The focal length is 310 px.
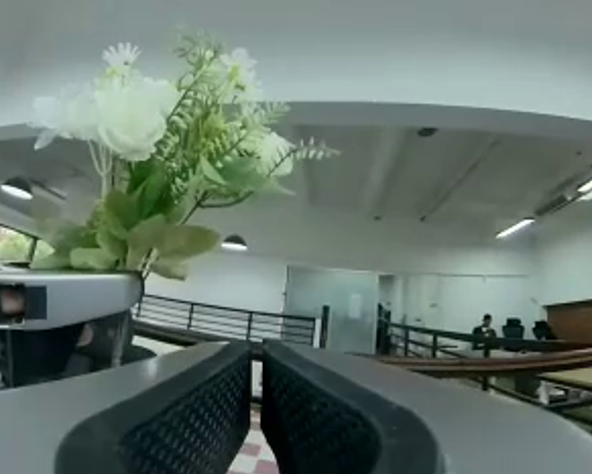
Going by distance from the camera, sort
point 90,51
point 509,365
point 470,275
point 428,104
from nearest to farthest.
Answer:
point 509,365, point 428,104, point 90,51, point 470,275

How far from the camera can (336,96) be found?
155.0cm

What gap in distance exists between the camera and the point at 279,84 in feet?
5.280

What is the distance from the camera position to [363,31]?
5.438 feet

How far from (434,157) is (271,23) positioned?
3.689 m

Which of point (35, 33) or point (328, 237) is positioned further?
point (328, 237)

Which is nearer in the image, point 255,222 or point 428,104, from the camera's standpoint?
point 428,104

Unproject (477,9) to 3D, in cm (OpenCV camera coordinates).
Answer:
(130.5, -149.9, 163.7)

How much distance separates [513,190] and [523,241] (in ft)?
8.514

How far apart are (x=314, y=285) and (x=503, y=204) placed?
4813 millimetres

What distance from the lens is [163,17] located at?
1.879 meters

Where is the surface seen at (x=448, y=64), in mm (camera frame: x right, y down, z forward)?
(920, -972, 1548)

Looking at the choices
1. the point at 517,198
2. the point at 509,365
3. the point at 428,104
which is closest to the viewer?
the point at 509,365

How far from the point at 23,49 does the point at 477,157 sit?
6.132 m

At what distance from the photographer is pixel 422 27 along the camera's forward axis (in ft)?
5.354

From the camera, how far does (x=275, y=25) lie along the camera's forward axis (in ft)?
5.705

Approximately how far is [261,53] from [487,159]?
414.1 centimetres

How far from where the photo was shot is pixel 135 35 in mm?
1879

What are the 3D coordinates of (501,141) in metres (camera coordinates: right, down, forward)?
(2.918, -1.242, 3.835)

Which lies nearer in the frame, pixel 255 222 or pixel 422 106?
pixel 422 106

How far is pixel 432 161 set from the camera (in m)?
4.699

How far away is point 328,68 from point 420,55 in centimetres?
55.9

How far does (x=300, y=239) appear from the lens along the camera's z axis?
7349 millimetres
